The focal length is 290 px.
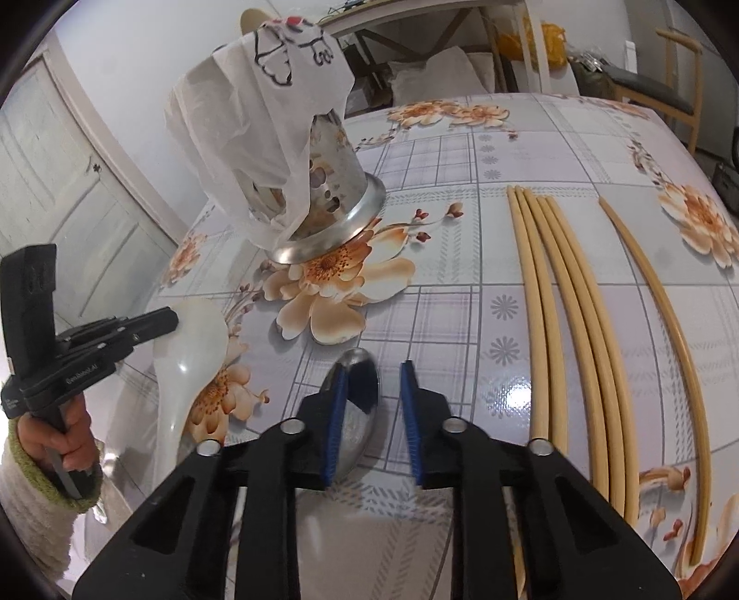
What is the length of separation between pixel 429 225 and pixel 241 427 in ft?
0.59

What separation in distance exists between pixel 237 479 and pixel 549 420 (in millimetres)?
116

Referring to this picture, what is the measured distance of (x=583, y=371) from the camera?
99 millimetres

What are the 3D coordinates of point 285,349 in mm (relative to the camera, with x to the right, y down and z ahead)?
(-57, 28, 169)

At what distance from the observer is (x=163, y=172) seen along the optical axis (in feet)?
3.42

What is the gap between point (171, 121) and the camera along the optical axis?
11.2cm

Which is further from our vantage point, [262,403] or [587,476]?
[262,403]

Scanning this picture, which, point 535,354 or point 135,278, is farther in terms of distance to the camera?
point 135,278

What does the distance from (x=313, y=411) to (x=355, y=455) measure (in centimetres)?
4.2

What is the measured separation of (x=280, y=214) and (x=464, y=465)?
17.6cm

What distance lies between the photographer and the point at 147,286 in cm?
128.1

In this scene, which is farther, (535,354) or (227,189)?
(227,189)

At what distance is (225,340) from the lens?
18.5cm

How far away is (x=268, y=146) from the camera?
13.0cm

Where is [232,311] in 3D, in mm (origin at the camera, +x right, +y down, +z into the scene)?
(-119, 7, 211)

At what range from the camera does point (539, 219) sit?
152 mm

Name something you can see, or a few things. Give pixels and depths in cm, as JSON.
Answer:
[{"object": "white spoon", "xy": [190, 360], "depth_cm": 17.0}, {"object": "metal spoon", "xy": [358, 416], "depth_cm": 11.5}, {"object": "chopsticks", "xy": [573, 323], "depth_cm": 11.3}]

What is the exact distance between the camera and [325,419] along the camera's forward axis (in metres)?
0.08
